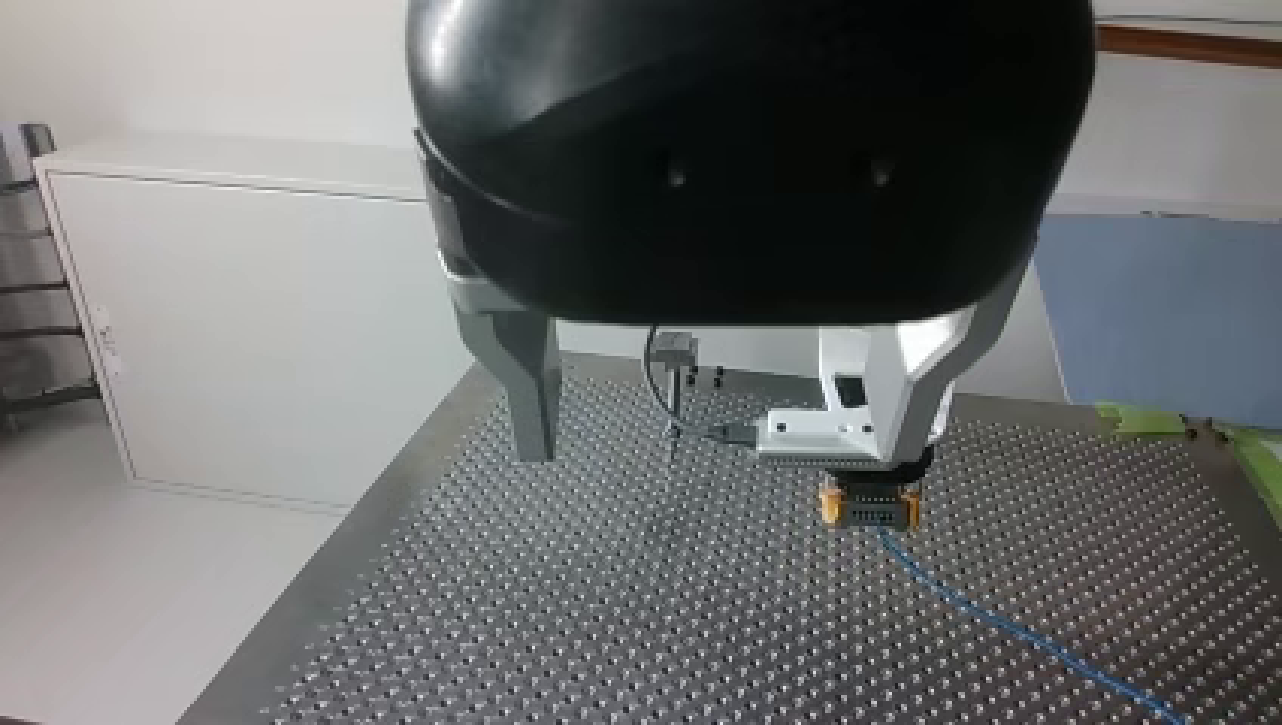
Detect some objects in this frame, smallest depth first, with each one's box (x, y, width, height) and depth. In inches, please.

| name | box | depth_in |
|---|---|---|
| green tape | [1095, 402, 90, 33] | 38.7 |
| blue panel | [1034, 218, 248, 211] | 46.7 |
| white cabinet | [42, 136, 430, 372] | 68.3 |
| metal rack | [0, 124, 100, 305] | 71.5 |

